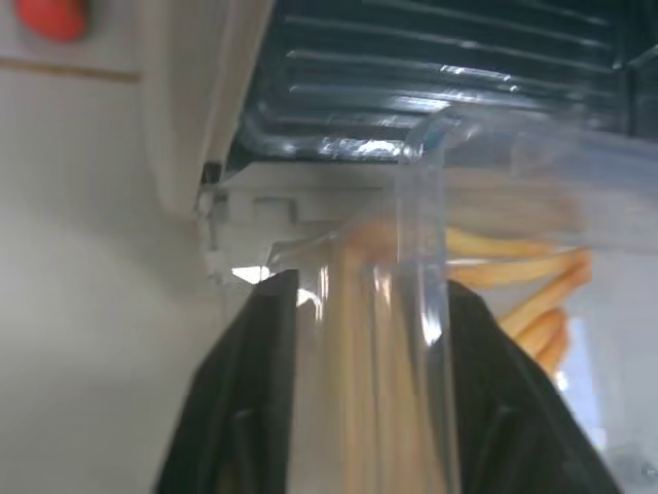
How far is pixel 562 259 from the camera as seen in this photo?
0.655ft

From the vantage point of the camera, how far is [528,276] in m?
0.190

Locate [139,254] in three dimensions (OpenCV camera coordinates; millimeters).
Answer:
(-71, 2, 150)

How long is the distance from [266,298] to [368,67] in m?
0.106

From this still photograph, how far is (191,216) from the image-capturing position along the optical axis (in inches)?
6.07

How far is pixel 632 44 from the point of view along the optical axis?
195 millimetres

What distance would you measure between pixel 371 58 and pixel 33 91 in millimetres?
130

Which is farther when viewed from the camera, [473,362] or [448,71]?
[448,71]

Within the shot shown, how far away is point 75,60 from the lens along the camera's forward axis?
0.521 ft

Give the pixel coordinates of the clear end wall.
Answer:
(422, 257)

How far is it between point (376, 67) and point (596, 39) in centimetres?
11.9

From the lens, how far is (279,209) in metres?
0.157

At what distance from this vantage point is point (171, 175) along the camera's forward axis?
0.507 ft

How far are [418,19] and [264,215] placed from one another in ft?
0.326

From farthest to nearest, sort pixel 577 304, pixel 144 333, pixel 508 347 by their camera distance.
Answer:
pixel 577 304, pixel 144 333, pixel 508 347

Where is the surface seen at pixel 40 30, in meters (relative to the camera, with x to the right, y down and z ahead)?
(-0.114, -0.086, 0.158)

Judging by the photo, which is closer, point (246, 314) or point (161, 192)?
point (246, 314)

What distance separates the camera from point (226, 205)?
0.156 m
